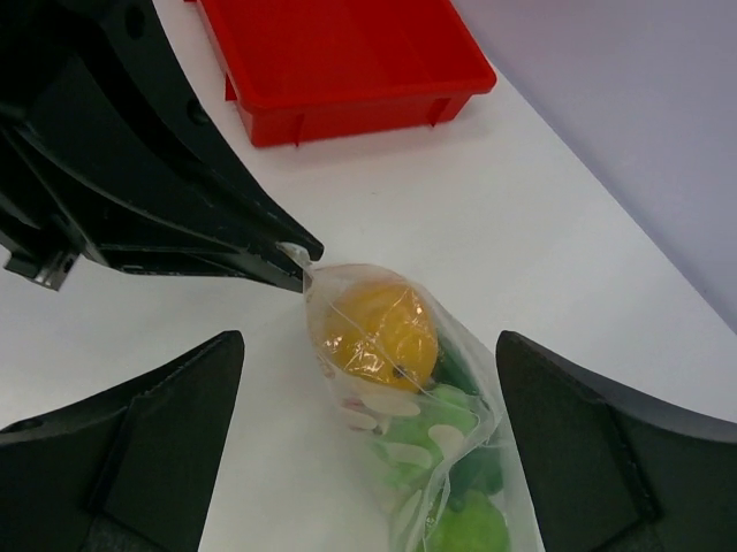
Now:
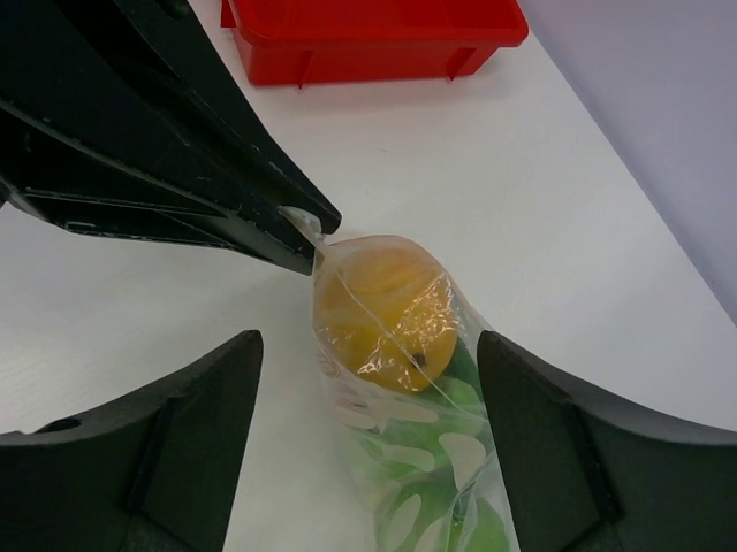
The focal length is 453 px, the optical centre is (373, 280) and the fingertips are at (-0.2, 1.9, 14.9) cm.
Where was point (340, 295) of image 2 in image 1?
[325, 308]
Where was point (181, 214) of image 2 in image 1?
[205, 254]
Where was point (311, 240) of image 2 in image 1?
[301, 266]
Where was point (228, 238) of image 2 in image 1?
[240, 269]
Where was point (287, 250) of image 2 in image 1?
[284, 274]
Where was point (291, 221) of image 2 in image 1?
[286, 252]
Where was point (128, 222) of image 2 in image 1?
[166, 262]
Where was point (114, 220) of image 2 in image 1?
[157, 262]
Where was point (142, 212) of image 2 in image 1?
[176, 254]
